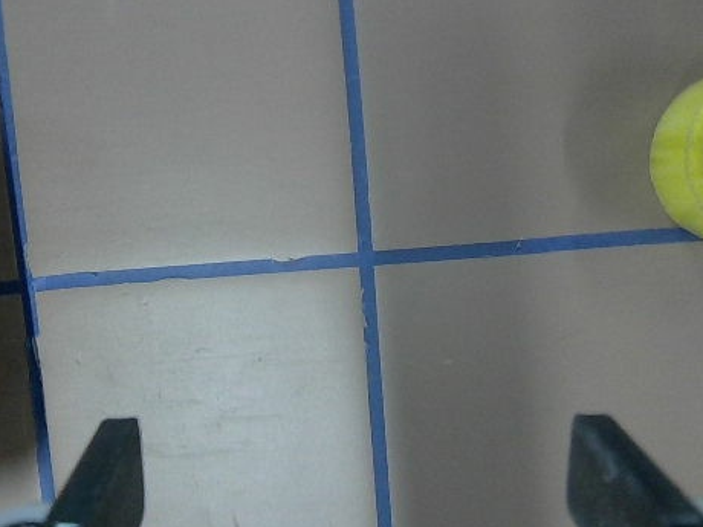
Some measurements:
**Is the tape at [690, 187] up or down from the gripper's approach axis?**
Up.

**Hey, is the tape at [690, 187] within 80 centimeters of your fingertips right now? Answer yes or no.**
Yes.

